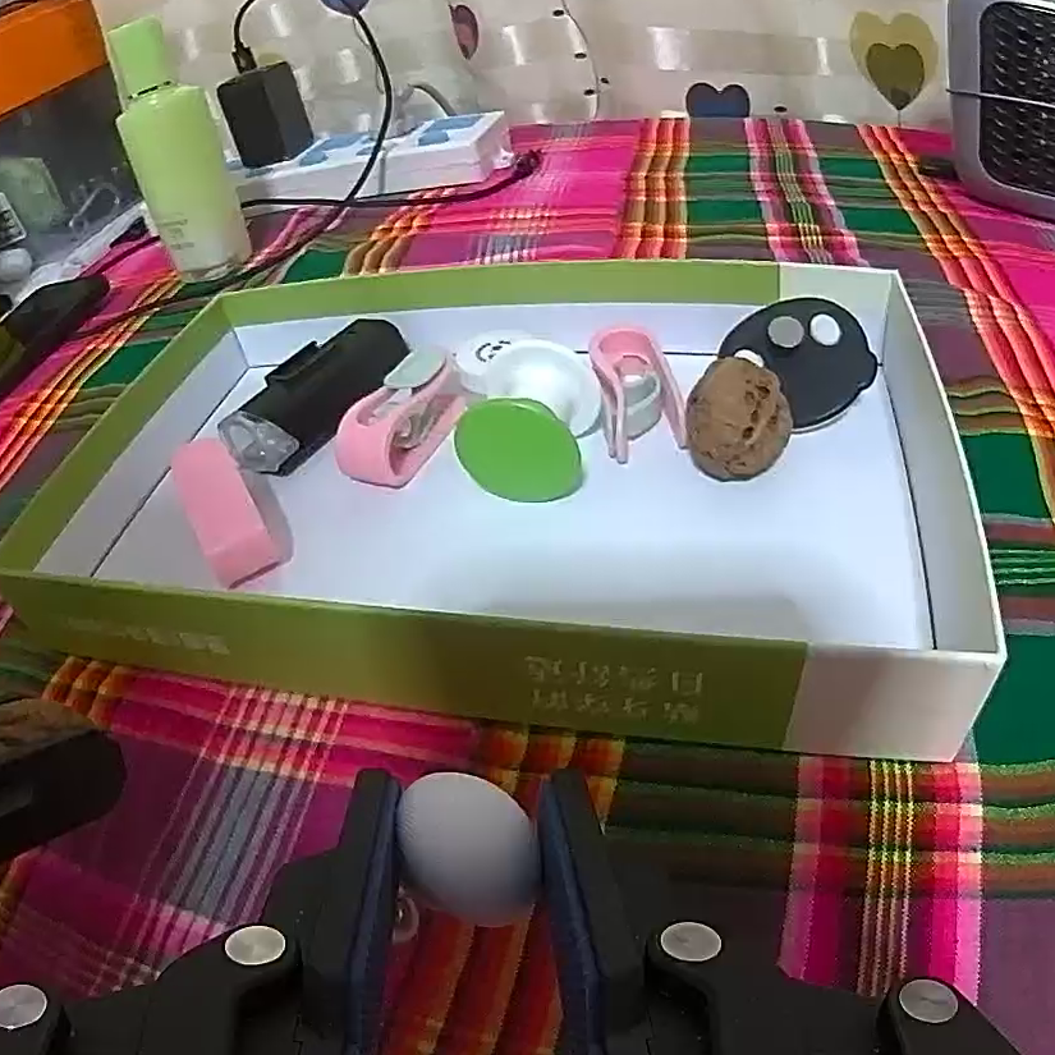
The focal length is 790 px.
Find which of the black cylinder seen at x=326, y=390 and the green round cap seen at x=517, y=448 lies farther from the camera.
the black cylinder

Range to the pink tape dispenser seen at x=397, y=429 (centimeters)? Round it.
about 22 cm

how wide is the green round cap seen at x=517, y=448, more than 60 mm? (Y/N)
N

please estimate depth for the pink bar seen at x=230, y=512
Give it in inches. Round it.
about 8 in

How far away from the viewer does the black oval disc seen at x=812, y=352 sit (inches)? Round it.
about 8 in

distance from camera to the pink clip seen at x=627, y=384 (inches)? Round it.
about 8 in

